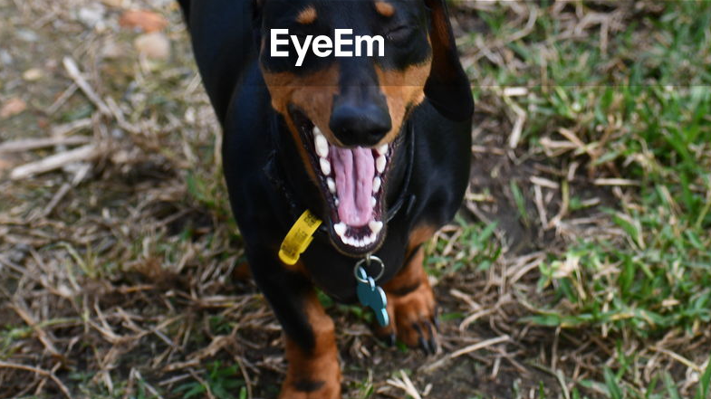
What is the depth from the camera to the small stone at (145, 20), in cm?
375.0
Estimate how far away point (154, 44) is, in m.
3.658
